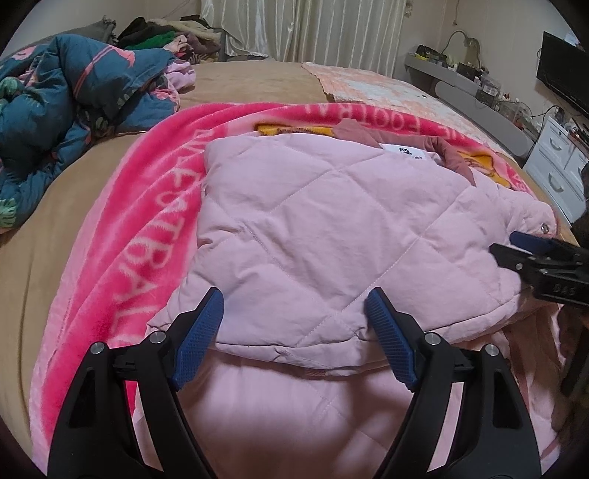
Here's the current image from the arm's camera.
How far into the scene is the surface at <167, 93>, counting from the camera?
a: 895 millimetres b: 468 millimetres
b
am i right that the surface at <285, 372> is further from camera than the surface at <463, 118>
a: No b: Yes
a
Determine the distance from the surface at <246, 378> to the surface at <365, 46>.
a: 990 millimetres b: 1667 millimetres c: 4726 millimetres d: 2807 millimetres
d
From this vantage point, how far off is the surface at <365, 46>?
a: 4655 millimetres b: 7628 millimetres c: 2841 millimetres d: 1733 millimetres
d
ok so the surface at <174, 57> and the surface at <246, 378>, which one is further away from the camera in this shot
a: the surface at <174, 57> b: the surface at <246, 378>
a
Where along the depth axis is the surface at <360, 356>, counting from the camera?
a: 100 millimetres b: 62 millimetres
a
